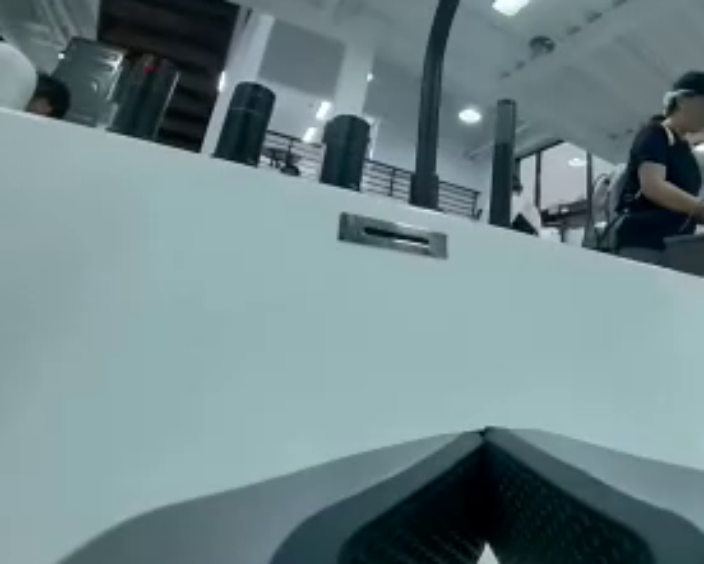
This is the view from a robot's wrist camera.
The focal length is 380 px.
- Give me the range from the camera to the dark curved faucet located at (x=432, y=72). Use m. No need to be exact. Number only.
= 0.42
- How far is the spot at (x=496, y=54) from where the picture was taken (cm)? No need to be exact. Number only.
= 311
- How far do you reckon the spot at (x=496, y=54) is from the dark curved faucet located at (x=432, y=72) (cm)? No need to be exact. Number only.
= 351
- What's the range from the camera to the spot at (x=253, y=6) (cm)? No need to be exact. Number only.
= 283
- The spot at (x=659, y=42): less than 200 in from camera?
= Yep
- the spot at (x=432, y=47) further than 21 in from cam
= Nope
